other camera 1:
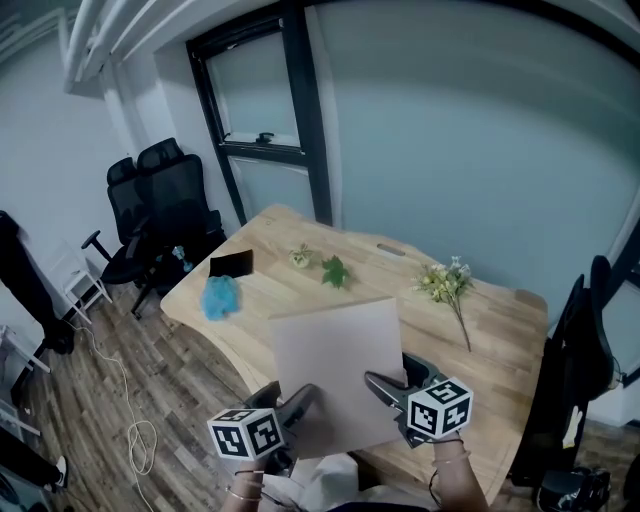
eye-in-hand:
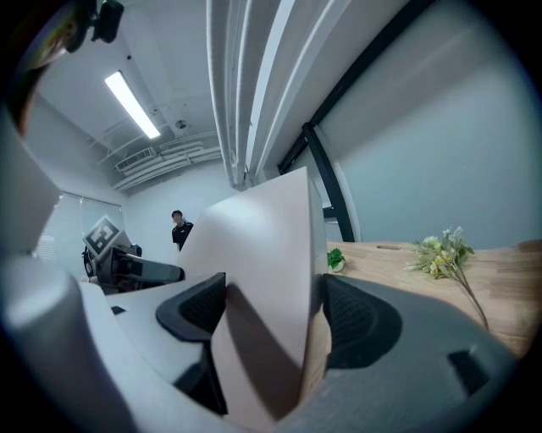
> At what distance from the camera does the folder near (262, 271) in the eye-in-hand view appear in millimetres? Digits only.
87
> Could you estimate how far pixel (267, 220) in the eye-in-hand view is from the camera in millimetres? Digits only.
108
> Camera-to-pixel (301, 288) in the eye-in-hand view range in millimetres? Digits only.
67
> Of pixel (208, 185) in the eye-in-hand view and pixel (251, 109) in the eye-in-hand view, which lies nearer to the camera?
pixel (251, 109) in the eye-in-hand view
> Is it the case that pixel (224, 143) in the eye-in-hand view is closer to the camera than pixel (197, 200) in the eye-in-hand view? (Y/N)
Y
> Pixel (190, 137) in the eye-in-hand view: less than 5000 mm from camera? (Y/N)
Y
